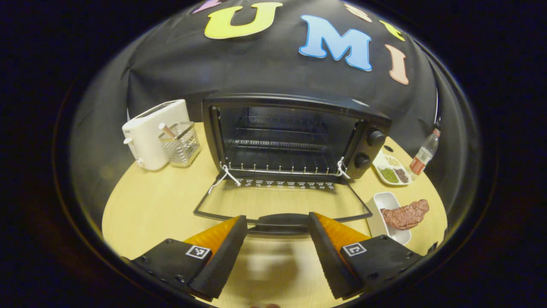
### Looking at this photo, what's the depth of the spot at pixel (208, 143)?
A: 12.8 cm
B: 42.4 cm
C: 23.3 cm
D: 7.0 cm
C

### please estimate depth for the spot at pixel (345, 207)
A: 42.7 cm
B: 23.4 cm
B

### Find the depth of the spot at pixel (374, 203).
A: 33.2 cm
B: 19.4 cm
B

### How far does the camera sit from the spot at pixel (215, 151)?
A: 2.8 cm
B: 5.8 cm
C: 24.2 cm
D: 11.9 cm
C

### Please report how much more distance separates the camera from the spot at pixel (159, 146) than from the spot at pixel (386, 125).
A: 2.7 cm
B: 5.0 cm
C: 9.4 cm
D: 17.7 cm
C

